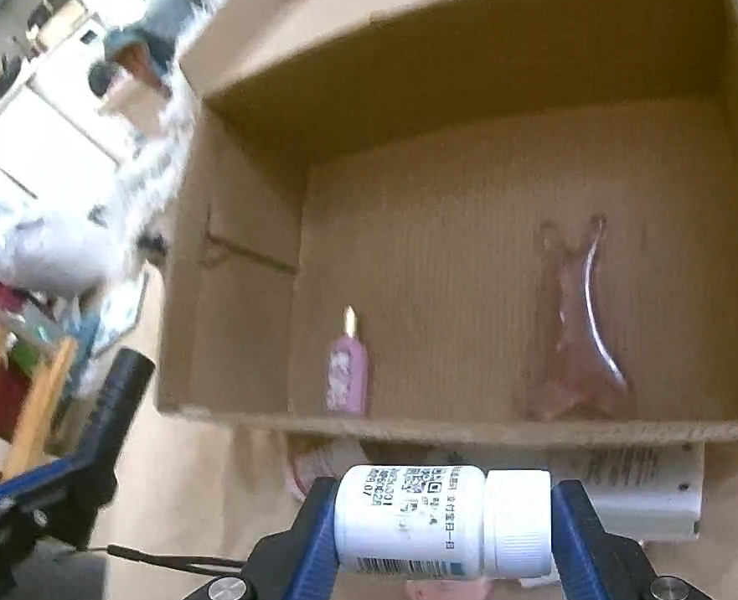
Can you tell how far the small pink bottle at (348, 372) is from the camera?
Depth: 28.6 cm.
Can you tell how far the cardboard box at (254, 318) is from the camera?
Depth: 30.5 cm.
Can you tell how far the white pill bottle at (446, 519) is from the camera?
Depth: 9.5 cm.
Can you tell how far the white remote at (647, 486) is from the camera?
Depth: 15.1 cm.
